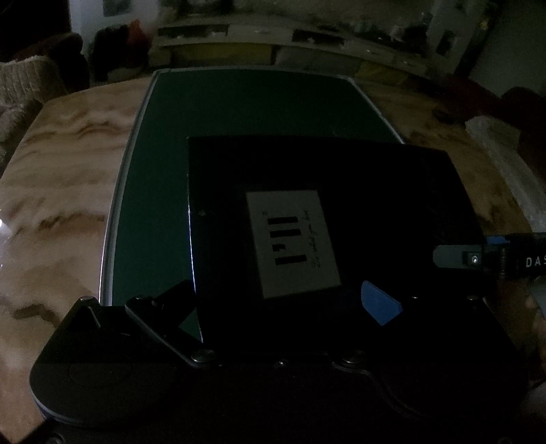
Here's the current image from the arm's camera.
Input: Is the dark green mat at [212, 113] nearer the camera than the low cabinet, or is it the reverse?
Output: the dark green mat
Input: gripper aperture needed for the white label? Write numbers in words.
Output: four centimetres
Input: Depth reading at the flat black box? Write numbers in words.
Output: sixteen centimetres
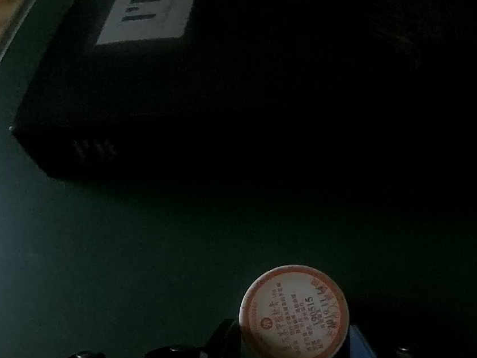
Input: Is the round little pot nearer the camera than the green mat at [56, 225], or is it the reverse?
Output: the round little pot
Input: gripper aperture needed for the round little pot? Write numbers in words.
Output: four centimetres
